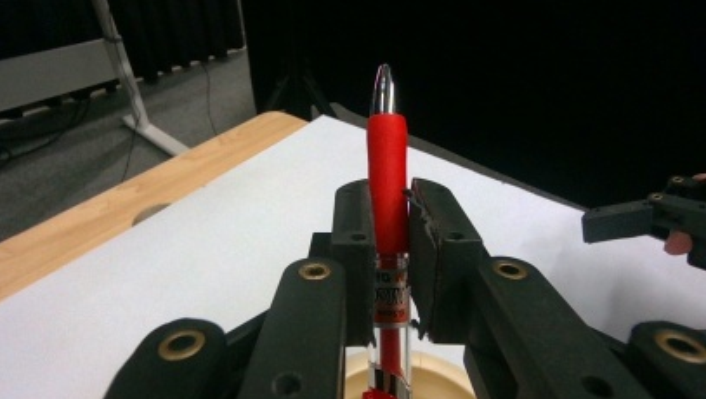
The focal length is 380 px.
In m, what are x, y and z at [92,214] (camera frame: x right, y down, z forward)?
(-0.265, 0.015, 0.381)

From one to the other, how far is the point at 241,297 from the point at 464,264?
0.806ft

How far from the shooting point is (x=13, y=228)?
47.92 inches

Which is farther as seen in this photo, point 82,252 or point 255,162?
point 255,162

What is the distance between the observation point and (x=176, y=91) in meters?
2.045

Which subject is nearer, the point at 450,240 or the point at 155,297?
the point at 450,240

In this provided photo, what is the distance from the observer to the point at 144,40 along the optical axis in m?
1.953

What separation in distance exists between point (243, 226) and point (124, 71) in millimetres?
1475

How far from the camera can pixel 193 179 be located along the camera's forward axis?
1.416 ft

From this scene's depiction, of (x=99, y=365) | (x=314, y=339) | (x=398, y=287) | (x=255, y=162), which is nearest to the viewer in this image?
(x=314, y=339)

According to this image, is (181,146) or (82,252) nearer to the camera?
(82,252)

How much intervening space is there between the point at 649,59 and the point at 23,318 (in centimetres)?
86.4

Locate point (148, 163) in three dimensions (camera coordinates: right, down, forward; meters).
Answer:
(-0.829, -0.144, 1.520)

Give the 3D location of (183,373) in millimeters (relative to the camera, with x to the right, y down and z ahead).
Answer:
(-24, 24, 52)

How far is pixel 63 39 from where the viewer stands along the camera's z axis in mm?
1658

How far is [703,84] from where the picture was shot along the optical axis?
1.918 ft

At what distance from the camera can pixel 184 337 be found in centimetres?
5.9

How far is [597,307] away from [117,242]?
0.400 m

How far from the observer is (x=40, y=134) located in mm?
1649

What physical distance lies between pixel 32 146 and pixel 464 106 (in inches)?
68.72

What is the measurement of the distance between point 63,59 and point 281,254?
149.8 centimetres

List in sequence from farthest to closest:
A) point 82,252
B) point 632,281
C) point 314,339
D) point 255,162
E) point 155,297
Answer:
1. point 255,162
2. point 82,252
3. point 632,281
4. point 155,297
5. point 314,339

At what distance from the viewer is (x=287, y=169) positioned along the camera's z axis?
0.421 m
